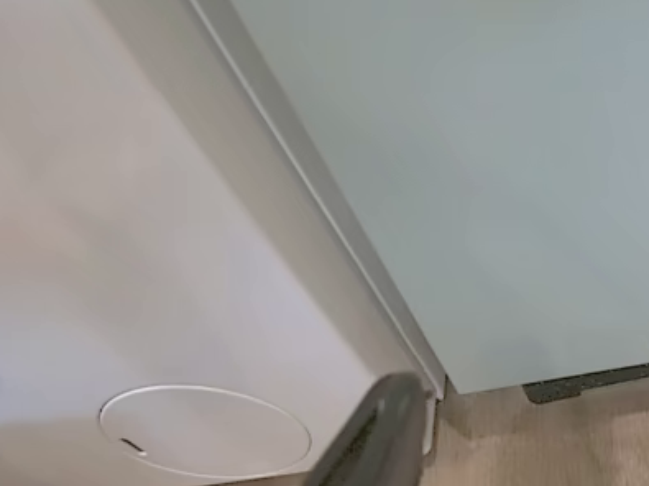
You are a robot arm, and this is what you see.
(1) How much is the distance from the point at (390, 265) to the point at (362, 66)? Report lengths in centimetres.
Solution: ~10.4 centimetres
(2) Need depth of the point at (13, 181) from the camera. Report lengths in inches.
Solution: ~13.4 inches
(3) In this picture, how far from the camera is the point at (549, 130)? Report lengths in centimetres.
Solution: ~28.8 centimetres
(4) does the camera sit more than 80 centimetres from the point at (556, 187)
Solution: nope
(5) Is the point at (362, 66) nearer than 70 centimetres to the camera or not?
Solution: yep
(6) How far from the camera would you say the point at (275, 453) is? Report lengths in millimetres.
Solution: ~499 millimetres
